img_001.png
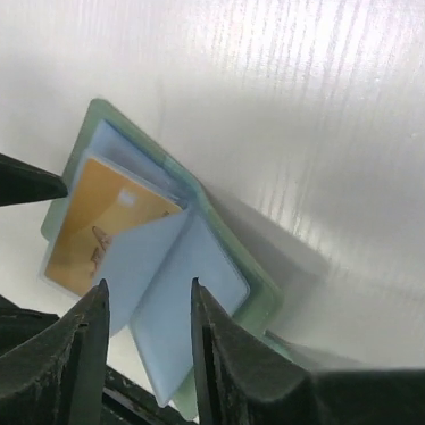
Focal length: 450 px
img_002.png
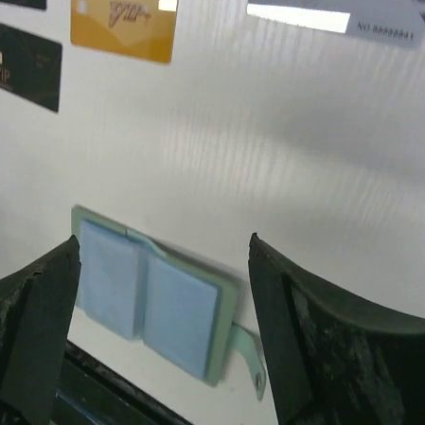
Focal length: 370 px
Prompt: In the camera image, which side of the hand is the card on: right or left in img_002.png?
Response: left

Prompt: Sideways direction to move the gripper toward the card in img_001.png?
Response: left

